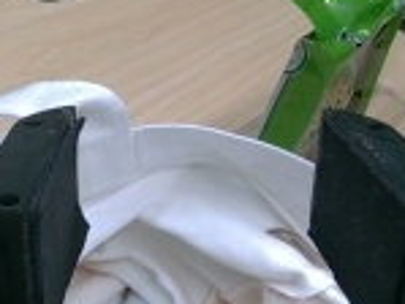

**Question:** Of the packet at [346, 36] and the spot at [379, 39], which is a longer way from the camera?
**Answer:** spot at [379, 39]

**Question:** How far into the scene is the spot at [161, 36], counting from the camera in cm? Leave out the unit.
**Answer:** 47.4

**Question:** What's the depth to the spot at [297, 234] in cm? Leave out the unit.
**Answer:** 24.4

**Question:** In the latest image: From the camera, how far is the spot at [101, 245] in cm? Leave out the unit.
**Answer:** 25.3

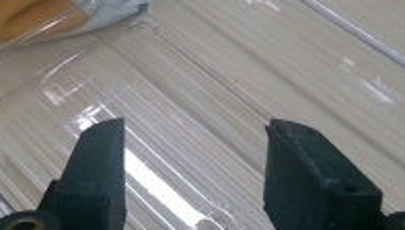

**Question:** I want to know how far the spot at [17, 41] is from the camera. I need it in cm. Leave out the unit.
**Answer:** 25.2

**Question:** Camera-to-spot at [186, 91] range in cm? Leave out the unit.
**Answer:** 26.1

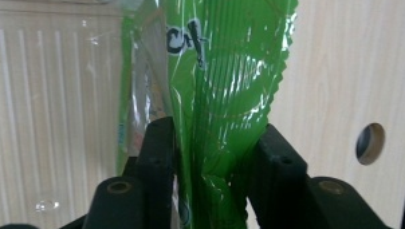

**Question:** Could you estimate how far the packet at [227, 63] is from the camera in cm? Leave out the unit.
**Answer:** 8.0

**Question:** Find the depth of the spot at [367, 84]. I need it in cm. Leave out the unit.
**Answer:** 32.0

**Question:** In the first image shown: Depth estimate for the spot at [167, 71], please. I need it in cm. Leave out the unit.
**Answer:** 44.0

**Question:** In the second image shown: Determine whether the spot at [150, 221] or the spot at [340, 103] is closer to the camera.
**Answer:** spot at [150, 221]

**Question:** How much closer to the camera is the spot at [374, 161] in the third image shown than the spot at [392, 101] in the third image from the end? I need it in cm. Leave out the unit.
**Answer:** 12.9

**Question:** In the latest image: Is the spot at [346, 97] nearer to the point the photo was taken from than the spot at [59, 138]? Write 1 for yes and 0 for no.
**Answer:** 0

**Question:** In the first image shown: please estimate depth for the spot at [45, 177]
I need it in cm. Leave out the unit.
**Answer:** 8.5

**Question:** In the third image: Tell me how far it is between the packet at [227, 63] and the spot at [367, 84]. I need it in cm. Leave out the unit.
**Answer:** 29.3

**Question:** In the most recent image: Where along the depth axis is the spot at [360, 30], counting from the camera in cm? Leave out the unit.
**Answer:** 30.0

